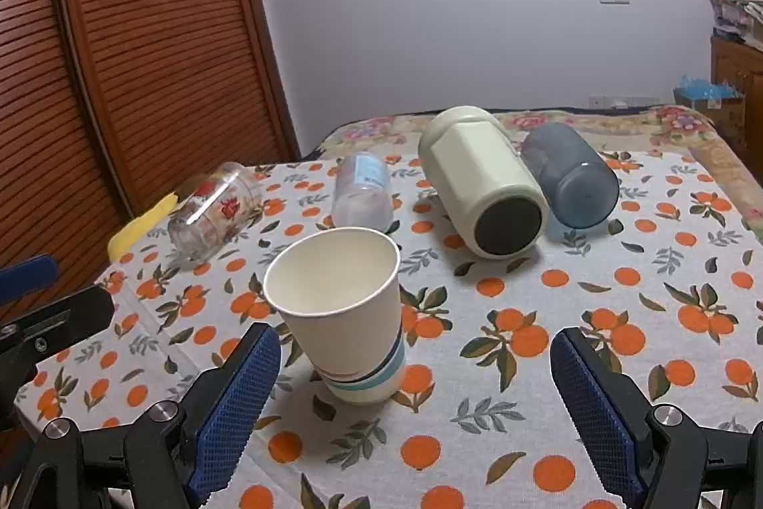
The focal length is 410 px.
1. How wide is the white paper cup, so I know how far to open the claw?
5 centimeters.
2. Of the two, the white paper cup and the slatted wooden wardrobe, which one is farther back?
The slatted wooden wardrobe.
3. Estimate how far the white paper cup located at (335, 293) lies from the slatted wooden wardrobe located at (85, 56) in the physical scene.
89 centimeters.
